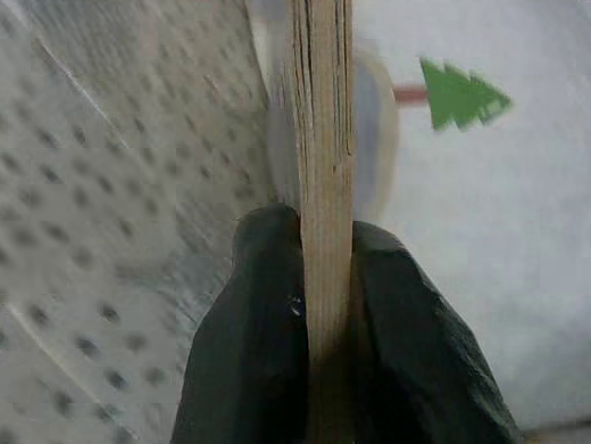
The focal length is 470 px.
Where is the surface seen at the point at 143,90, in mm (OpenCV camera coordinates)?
(-86, -74, 260)

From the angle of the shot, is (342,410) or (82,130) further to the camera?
(82,130)

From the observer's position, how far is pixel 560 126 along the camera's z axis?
24.0cm

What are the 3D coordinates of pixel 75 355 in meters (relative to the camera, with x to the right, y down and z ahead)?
(-0.085, 0.052, 0.181)

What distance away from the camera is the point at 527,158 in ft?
0.757

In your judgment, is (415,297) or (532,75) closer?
(415,297)

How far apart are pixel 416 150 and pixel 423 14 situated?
0.269 feet

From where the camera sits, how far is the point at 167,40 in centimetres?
29.2

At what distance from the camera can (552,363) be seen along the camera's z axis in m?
0.215

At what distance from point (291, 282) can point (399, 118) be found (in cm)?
18.9

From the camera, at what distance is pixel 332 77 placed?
0.070 metres

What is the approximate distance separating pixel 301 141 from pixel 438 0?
0.229 meters

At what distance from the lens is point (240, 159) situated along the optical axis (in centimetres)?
29.2

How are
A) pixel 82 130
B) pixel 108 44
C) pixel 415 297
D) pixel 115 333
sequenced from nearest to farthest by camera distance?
pixel 415 297 < pixel 115 333 < pixel 82 130 < pixel 108 44

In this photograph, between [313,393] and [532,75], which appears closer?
[313,393]

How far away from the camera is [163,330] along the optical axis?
0.689 feet

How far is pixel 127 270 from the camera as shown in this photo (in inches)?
8.27

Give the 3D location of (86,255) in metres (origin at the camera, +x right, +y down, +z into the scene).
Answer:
(-0.089, 0.014, 0.200)

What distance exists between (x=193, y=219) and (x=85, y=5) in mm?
137

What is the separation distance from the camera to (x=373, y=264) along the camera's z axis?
69mm

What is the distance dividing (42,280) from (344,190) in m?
0.158

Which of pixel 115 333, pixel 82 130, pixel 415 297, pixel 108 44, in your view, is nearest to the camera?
pixel 415 297
